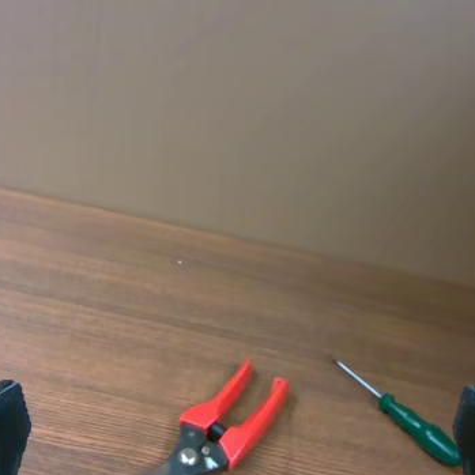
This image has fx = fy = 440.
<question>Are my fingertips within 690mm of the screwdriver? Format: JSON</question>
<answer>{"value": true}</answer>
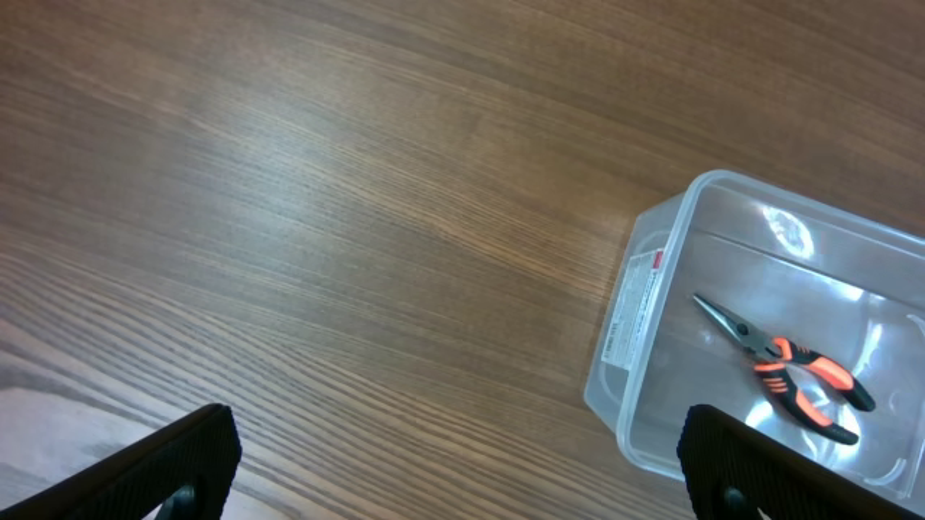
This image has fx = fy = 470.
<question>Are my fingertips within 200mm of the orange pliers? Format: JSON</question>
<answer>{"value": false}</answer>
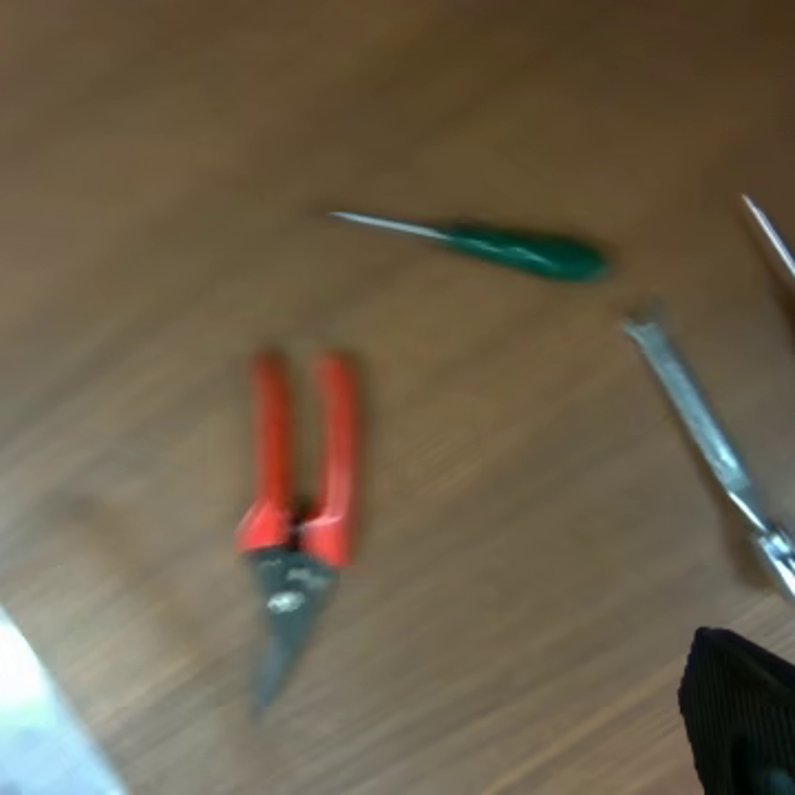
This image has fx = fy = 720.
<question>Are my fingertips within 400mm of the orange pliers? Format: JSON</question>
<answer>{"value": true}</answer>
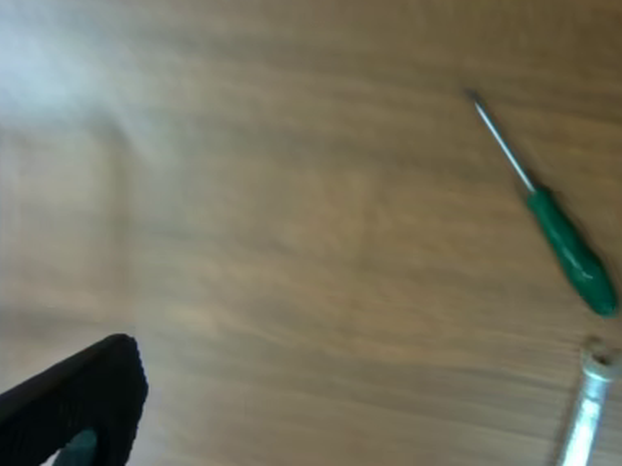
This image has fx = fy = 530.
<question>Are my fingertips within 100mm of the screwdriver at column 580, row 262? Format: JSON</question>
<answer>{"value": false}</answer>
